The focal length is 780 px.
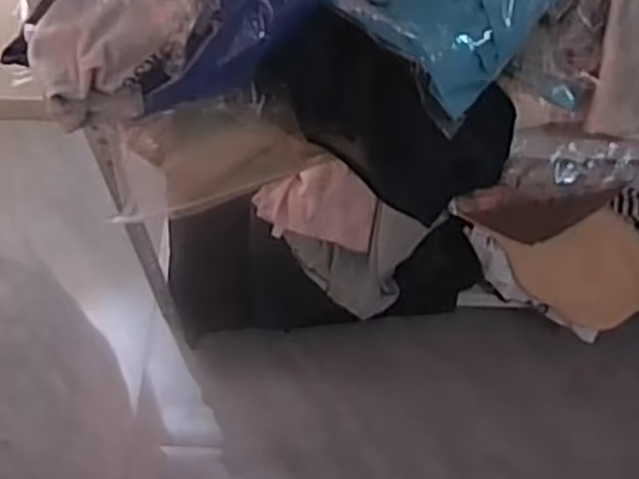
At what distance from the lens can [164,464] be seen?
1.34 meters

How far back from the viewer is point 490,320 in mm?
1385

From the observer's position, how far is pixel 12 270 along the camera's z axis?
161.5cm

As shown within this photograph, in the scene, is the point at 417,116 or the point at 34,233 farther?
the point at 34,233

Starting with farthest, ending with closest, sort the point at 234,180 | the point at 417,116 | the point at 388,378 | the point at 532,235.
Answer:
the point at 388,378 → the point at 532,235 → the point at 234,180 → the point at 417,116

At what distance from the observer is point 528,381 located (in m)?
1.36

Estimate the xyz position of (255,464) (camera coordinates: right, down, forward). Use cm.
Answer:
(-10.8, 37.5, 133.0)

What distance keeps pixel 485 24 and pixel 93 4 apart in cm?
37.5

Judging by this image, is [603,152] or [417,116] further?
[603,152]

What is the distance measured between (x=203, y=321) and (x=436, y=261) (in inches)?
16.32

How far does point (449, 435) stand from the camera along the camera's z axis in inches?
52.38

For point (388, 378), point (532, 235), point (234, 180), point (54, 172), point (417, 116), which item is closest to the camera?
point (417, 116)

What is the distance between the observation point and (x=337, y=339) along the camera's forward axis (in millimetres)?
1390

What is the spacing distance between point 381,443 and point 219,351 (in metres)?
0.32

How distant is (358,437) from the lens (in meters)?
1.34

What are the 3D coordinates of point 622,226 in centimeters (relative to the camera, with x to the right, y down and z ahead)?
(47.0, -2.1, 121.3)

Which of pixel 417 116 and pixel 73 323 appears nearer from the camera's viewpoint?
pixel 417 116

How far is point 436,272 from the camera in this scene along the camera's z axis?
1305mm

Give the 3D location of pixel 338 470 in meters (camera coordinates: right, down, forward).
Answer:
(0.032, 0.383, 1.321)

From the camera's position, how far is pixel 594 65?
81.4 cm

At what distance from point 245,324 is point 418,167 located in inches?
23.96

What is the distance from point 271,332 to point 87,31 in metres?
0.77

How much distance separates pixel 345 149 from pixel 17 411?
917 millimetres
